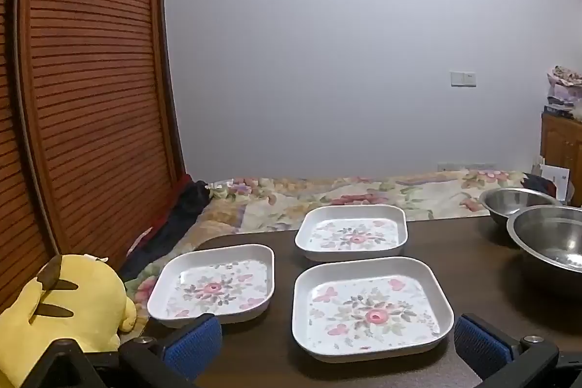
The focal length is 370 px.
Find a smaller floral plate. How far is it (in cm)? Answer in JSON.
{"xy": [379, 307], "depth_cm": 36.7}
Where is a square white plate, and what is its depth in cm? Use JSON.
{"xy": [332, 232], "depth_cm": 54.0}
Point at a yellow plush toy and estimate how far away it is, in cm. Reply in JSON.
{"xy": [75, 299], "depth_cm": 56.8}
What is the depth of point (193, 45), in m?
1.956
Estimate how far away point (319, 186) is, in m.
1.573
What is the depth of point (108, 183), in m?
0.906
